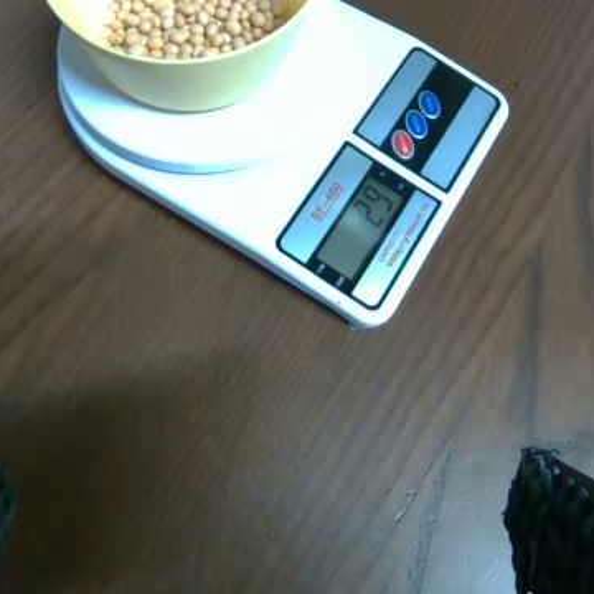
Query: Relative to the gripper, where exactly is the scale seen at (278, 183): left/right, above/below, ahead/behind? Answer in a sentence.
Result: The move is 0.3 in right, 0.4 in up and 7.0 in forward.
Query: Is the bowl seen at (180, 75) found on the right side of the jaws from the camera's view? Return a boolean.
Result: False
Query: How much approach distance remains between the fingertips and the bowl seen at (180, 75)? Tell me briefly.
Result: 6.1 in.
